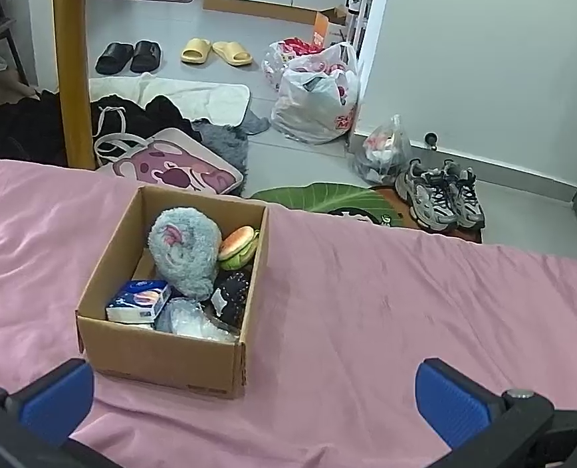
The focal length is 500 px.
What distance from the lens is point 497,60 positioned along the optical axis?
4.591 ft

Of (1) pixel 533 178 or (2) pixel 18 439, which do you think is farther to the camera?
(1) pixel 533 178

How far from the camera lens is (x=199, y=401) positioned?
0.457m

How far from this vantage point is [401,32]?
1.385 metres

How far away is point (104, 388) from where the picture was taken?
447 millimetres

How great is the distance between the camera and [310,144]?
1.667m

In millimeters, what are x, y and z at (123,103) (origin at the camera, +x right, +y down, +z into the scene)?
(-495, -399, 1410)

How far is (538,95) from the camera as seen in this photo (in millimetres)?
1456

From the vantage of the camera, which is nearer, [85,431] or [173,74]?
[85,431]

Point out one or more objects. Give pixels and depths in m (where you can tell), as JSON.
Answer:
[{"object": "burger-shaped toy", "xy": [240, 245], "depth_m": 0.528}, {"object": "pink bed sheet", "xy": [395, 307], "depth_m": 0.597}, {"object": "blue tissue pack", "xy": [139, 301], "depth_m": 0.485}, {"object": "clear plastic bag", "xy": [192, 320]}, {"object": "cardboard box", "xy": [155, 357], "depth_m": 0.427}, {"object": "grey-blue plush toy", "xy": [182, 251], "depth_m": 0.533}]

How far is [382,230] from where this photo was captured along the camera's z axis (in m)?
0.694

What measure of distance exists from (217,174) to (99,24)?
59.04 inches

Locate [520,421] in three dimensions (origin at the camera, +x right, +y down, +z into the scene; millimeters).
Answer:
(45, 36, 83)

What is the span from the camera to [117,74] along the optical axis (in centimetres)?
186.2

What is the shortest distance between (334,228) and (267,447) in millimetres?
333

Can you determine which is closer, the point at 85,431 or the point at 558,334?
the point at 85,431

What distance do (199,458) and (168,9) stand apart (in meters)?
2.596

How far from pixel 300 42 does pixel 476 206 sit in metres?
0.982
